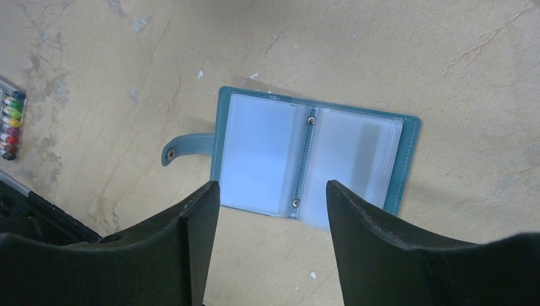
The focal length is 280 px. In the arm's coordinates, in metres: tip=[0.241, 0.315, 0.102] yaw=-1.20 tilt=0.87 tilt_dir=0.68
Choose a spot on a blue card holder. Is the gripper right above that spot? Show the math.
Blue card holder: at (287, 143)
Going straight down, the gripper lands at: (306, 168)
Gap right in the image ~ -0.015 m
Gap up in the image ~ 0.020 m
Image right, in the arm's axes = (cos(yaw), sin(yaw)) = (cos(-1.20), sin(-1.20)) = (0.362, -0.932)
Image up, in the arm's axes = (-sin(yaw), cos(yaw)) = (0.932, 0.362)
Move = gap right * image right + gap up * image up = -0.015 * (0.362, -0.932) + 0.020 * (0.932, 0.362) = (0.013, 0.021) m
Goal = tip + move = (0.241, 0.315) + (0.013, 0.021) = (0.254, 0.336) m
Length of the move = sqrt(0.013**2 + 0.021**2) = 0.025 m
Lined up (within 0.02 m)? 0.025 >= 0.02, so no
